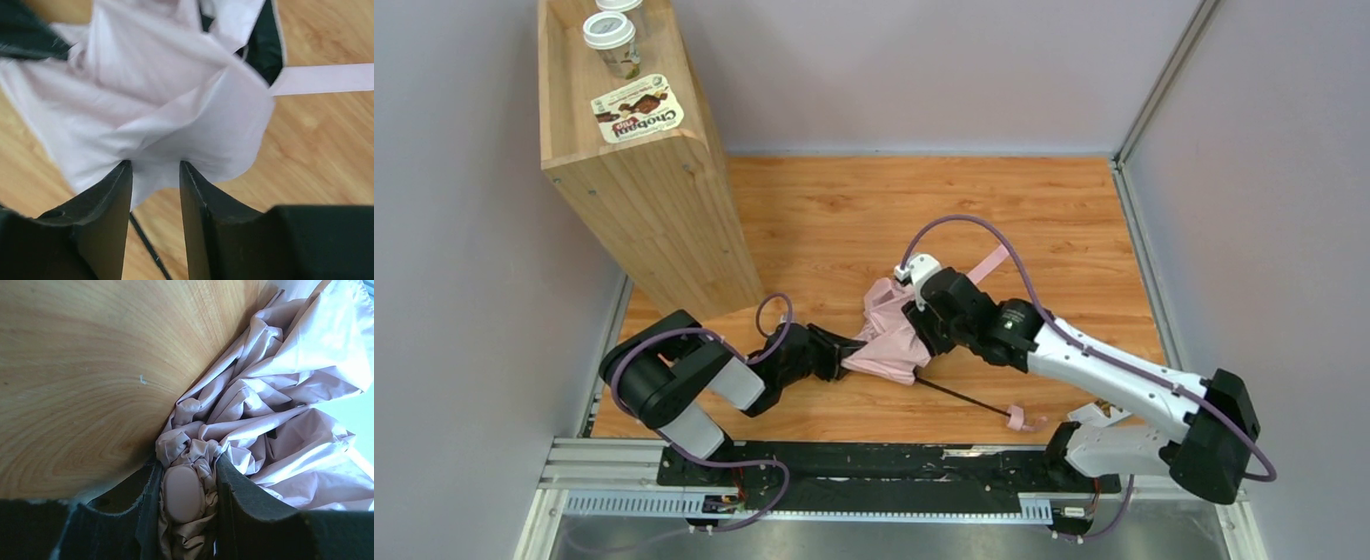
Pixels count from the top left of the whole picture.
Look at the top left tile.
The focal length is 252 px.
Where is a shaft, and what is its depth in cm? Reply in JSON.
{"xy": [148, 246], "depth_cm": 29.2}
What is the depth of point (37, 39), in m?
0.211
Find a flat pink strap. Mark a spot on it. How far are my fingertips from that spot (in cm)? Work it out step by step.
Where the fingertips would meet: pixel (146, 168), depth: about 14.9 cm
Flat pink strap: pixel (337, 78), depth: about 27.5 cm
Ahead = object depth - fingertip depth = 27.5 - 14.9 = 12.6 cm
Right of the fingertips: about 20.7 cm
Down from the fingertips: about -8.4 cm
Total distance = sqrt(ahead^2 + right^2 + down^2) = sqrt(12.6^2 + 20.7^2 + (-8.4)^2) = 25.6 cm
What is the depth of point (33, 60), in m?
0.218
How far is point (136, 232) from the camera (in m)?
0.290
